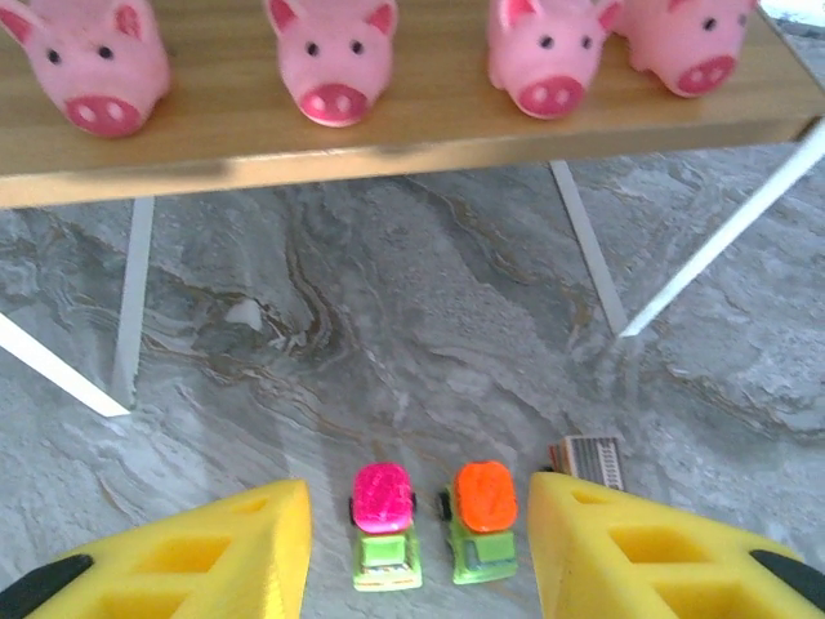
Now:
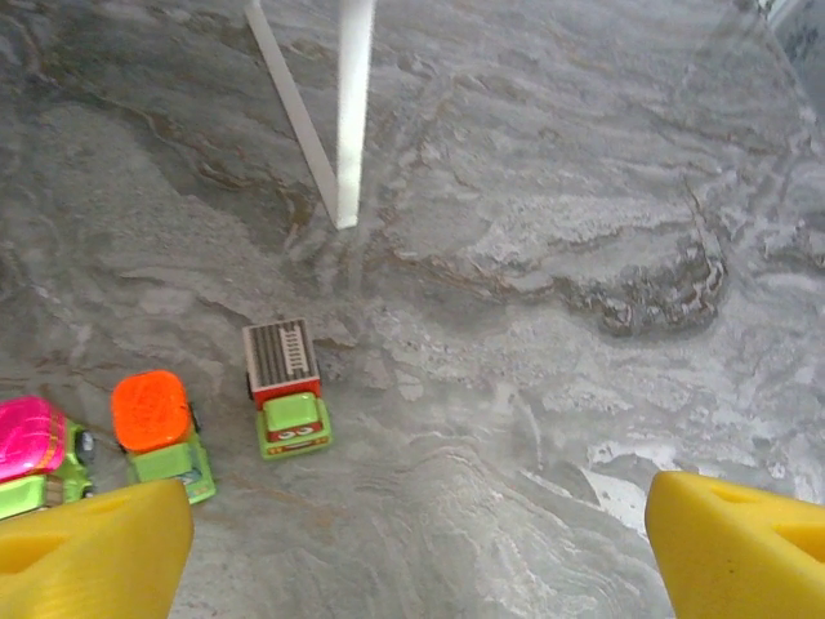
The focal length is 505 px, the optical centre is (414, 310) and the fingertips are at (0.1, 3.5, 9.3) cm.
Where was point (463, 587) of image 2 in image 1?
out of view
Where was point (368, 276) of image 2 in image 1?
[643, 388]
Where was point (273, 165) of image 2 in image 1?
[556, 263]
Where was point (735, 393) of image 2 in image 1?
out of view
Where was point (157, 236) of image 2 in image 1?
[460, 319]
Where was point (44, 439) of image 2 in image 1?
[407, 504]
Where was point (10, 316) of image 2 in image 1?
[348, 374]
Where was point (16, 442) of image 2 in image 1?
[392, 505]
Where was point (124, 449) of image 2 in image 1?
[462, 524]
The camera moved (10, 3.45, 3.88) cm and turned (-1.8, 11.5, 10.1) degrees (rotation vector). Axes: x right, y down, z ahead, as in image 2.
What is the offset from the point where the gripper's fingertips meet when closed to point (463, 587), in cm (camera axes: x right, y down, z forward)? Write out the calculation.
Same point in image 1: out of view, so can't triangulate
Estimated depth ~ 20.4 cm
Right of the camera = (x - centre x) * depth / focal length = (463 - 414) * 20.4 / 505 = 2.0 cm
Down from the camera = (y - centre y) * depth / focal length = (587 - 310) * 20.4 / 505 = 11.2 cm
From the fingertips = (right, down, depth) - fingertips = (2.0, 11.2, 20.4) - (0.1, 3.5, 9.3) = (1.9, 7.7, 11.1) cm
Would closing now pinch that exact spot? no
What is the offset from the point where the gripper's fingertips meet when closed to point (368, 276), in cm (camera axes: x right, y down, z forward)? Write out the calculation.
Same point in image 1: (643, 388)
Lens distortion: small
Without the rotation = (643, 388) rotated by (1.8, -11.5, -10.1) degrees = (537, 337)
Shift in x = 537 - 368 = 169 px
Pixels from centre = 537 - 414 = 123 px
Depth = (focal length * move right - pixels from centre * move ahead) / shift = (505 * 10 - 123 * 3.88) / 169 = (5050 - 477.24) / 169 = 4572.76 / 169 = 27.1 cm
Right of the camera = (x - centre x) * depth / focal length = (368 - 414) * 27.1 / 505 = -2.5 cm
Down from the camera = (y - centre y) * depth / focal length = (276 - 310) * 27.1 / 505 = -1.8 cm
From the fingertips = (right, down, depth) - fingertips = (-2.5, -1.8, 27.1) - (0.1, 3.5, 9.3) = (-2.6, -5.3, 17.8) cm
Would closing now pinch that exact spot? no
